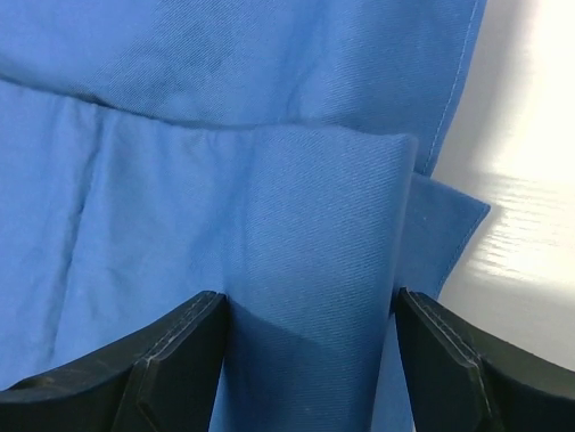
**Question:** What's the distance from my viewpoint to point <353, 233>?
A. 5.4 cm B. 2.7 cm C. 1.3 cm D. 10.9 cm
**Answer:** D. 10.9 cm

**Question:** Please tell me the depth of point <293, 184> as seen from the camera.
A. 6.6 cm B. 11.7 cm
**Answer:** B. 11.7 cm

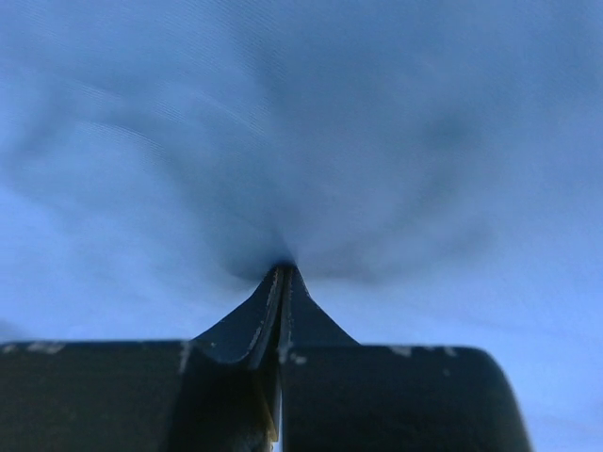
**Question:** What's the distance from my viewpoint to point <261, 316>?
A. 5.3 cm B. 16.0 cm C. 9.2 cm
**Answer:** C. 9.2 cm

**Question:** Please tell me the depth of point <158, 243> as seen from the camera.
A. 8.3 cm B. 13.2 cm
**Answer:** B. 13.2 cm

